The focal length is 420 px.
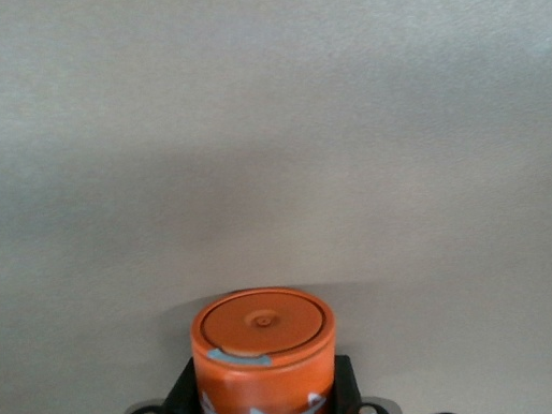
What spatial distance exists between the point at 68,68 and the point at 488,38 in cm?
13.4

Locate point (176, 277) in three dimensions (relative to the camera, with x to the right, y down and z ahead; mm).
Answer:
(-35, 25, 147)

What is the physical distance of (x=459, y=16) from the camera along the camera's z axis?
0.13 m

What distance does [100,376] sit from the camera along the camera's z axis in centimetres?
15.4

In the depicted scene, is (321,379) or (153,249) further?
(153,249)

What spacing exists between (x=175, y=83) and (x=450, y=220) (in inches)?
4.21

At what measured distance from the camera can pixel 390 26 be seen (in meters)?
0.13

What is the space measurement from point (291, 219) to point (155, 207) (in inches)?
1.81

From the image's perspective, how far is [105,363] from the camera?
0.501 feet

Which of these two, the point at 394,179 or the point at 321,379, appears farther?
the point at 394,179

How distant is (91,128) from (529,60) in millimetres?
147

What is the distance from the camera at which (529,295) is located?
162 mm

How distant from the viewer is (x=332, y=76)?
0.14 meters

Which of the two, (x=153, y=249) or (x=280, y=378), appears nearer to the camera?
(x=280, y=378)

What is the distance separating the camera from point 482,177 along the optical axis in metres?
0.15

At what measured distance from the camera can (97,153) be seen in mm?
135

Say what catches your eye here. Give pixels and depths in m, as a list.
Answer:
- orange cylinder [263,383]: 0.114 m

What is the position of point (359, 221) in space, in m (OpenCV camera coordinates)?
(0.030, 0.005, 0.148)
